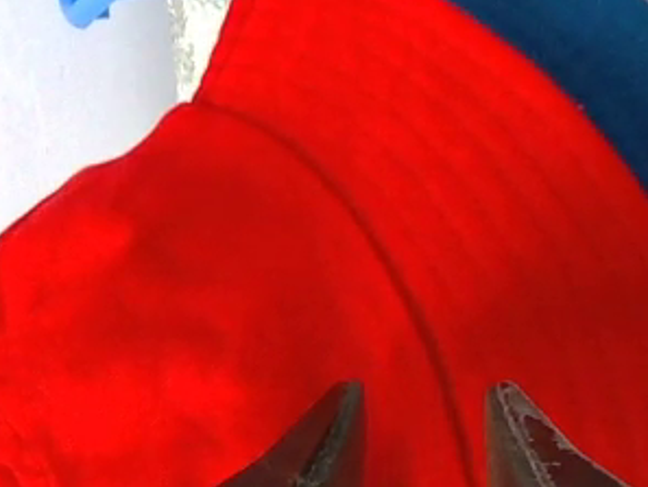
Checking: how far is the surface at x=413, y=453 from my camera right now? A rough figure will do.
The surface at x=413, y=453 appears at a camera distance of 16 centimetres.
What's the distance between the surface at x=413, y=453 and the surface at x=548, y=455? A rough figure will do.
A straight line from the surface at x=413, y=453 to the surface at x=548, y=455 would be 6 centimetres long.
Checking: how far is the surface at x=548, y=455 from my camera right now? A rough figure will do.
From the viewpoint of this photo, the surface at x=548, y=455 is 10 centimetres away.
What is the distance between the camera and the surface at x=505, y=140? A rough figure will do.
The range from the camera to the surface at x=505, y=140 is 17 centimetres.
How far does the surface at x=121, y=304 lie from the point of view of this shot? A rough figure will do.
Along the camera's viewing axis, the surface at x=121, y=304 is 17 centimetres out.
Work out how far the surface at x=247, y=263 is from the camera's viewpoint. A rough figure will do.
The surface at x=247, y=263 is at a depth of 17 centimetres.
